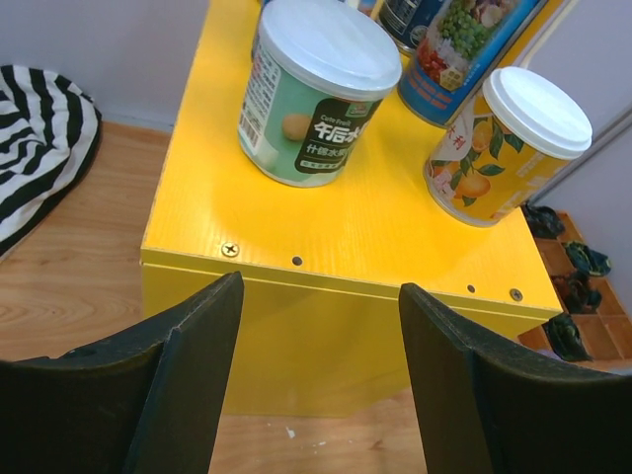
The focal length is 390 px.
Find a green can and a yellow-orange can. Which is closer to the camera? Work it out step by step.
Green can: pixel (316, 89), depth ≈ 15.8 cm
Yellow-orange can: pixel (504, 143), depth ≈ 20.1 cm
Compare the depths: 15.8 < 20.1
Closer: green can
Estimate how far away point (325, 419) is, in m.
0.489
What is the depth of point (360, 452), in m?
0.484
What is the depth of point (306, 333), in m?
0.240
